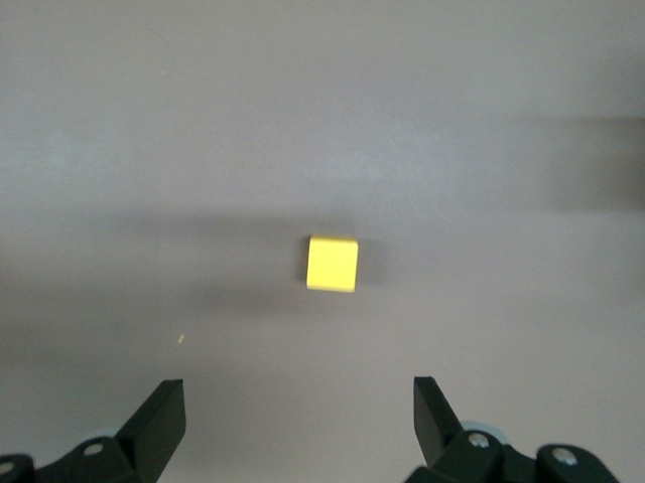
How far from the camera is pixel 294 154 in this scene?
0.428 meters

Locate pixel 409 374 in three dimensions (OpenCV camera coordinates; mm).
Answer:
(100, 156, 459)

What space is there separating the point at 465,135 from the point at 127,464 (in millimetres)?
419

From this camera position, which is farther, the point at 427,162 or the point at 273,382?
the point at 273,382

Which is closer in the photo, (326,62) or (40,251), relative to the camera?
(326,62)

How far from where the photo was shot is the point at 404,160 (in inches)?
16.78

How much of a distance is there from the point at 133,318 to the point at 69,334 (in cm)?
8.3

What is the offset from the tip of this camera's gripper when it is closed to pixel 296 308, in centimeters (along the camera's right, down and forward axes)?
(-2.2, 1.6, 28.7)

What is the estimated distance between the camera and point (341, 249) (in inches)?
15.70

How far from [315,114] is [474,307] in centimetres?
28.1

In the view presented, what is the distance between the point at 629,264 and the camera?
436mm

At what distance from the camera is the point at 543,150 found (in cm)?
42.1

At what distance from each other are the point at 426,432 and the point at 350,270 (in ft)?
0.896

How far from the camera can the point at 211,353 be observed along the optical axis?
0.461 meters

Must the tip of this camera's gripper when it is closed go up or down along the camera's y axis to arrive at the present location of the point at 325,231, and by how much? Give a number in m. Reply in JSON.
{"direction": "up", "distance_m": 0.072}

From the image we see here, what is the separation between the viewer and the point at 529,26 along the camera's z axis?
1.328ft

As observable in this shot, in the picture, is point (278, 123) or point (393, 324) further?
point (393, 324)

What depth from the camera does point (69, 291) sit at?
17.88 inches

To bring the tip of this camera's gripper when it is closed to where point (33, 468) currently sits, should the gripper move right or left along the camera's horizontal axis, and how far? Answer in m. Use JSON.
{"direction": "left", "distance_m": 0.065}

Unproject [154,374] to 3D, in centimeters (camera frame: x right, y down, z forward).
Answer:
(-20.5, 15.9, 46.6)

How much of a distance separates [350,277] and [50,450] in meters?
0.437

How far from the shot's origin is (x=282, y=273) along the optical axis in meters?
0.446

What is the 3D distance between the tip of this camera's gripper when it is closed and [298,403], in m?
0.331

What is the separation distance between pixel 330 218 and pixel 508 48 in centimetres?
26.1

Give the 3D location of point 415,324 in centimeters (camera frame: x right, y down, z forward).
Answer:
(10.5, 9.4, 45.1)
